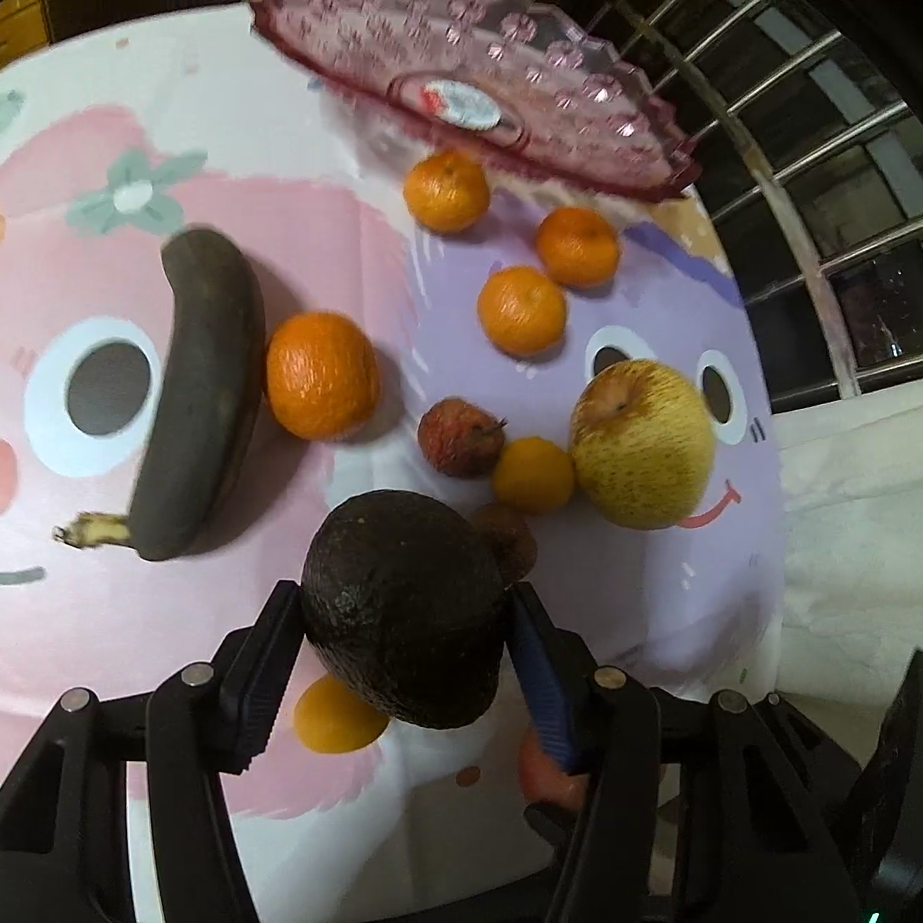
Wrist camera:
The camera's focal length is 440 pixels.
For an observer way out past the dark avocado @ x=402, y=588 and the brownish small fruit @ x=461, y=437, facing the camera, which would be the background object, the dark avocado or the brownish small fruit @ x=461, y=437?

The dark avocado

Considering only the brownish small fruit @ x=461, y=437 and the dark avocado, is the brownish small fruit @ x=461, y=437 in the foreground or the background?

The background

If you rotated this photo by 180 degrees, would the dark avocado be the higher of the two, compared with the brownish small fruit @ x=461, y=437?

Yes

